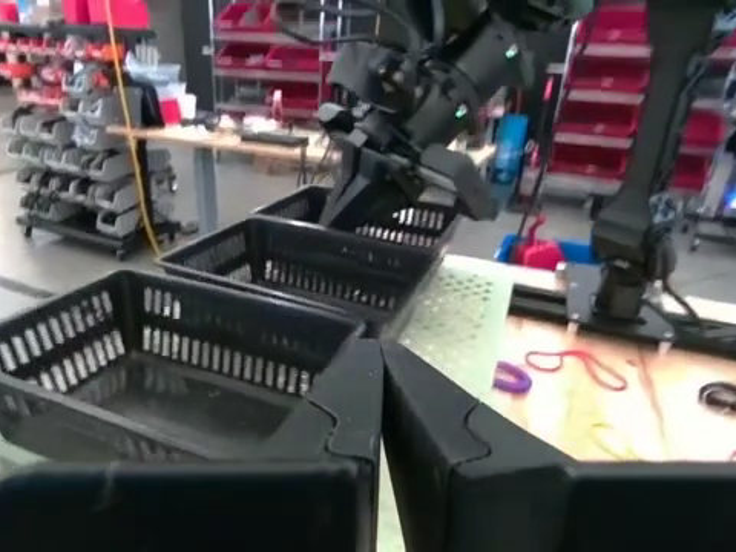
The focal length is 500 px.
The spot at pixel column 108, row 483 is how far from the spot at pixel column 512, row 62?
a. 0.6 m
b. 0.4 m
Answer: b
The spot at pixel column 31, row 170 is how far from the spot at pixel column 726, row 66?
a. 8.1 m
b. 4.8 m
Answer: b
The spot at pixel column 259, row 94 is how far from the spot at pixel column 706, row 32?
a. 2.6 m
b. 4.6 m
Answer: b
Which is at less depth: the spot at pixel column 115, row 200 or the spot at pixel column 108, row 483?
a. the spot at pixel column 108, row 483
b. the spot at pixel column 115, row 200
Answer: a
